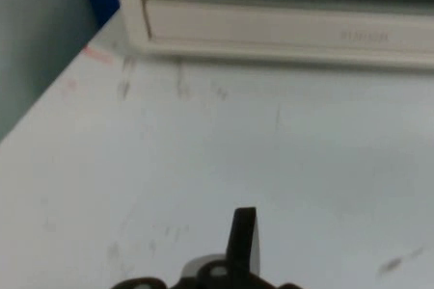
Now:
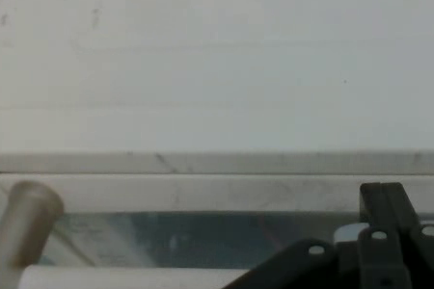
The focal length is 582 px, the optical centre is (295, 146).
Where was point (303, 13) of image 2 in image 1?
out of view
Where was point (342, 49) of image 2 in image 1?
out of view
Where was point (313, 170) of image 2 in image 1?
out of view
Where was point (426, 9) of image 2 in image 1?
out of view
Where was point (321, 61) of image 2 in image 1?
out of view
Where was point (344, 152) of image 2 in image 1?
out of view
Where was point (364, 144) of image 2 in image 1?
out of view
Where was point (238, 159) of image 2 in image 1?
out of view
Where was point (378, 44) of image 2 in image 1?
out of view
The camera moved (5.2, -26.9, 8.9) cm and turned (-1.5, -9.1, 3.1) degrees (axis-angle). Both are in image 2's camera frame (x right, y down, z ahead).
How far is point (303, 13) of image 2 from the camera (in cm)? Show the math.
Same point in image 1: out of view, so can't triangulate
Estimated depth ~ 27.8 cm
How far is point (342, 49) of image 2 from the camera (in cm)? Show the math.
Same point in image 1: out of view, so can't triangulate
Estimated depth ~ 26.4 cm
